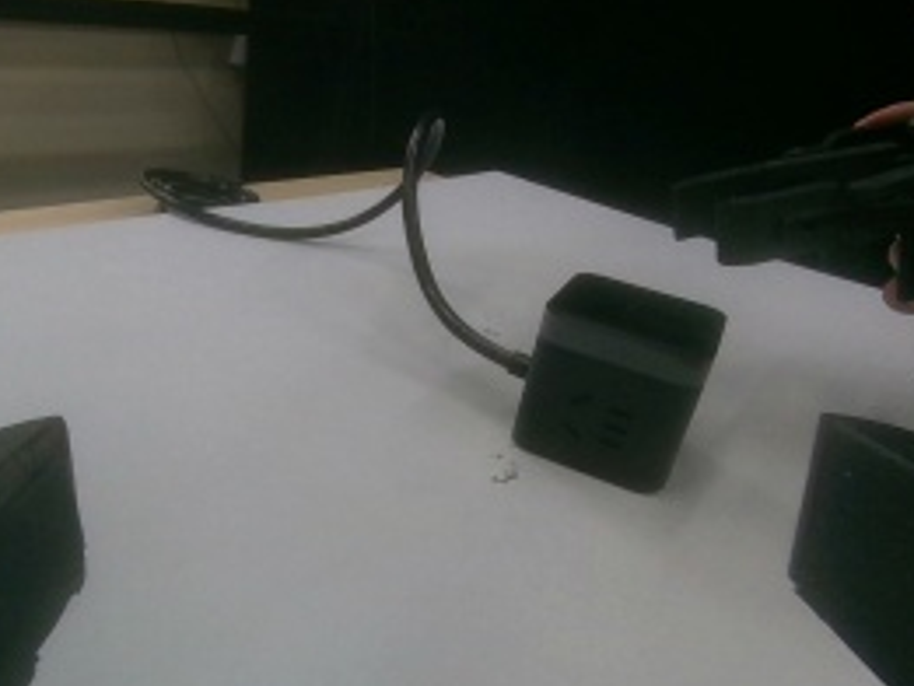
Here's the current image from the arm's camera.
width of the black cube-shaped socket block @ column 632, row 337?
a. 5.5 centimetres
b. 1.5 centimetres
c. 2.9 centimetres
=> a
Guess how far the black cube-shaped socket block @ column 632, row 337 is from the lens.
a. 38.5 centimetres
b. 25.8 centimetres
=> b
